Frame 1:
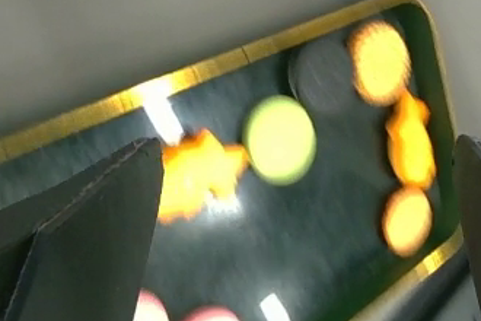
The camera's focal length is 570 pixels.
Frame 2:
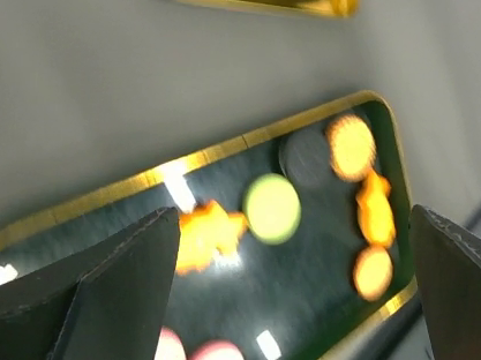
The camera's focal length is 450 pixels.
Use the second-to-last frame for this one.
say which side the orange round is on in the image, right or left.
Right

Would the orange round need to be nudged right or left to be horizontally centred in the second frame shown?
Left

